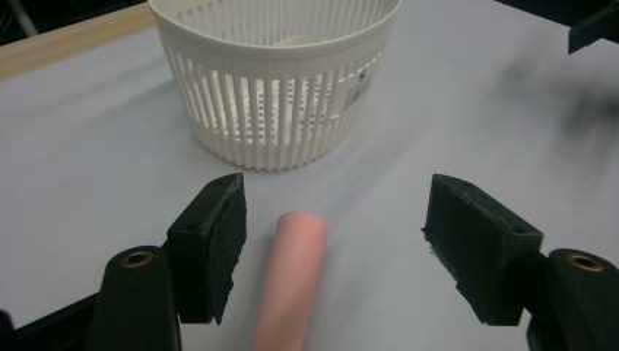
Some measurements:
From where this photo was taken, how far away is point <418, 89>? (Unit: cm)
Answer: 31.3cm
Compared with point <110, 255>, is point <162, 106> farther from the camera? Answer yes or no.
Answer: yes
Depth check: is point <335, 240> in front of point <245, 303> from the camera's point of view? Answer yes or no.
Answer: no
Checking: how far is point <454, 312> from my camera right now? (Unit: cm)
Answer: 18.6cm
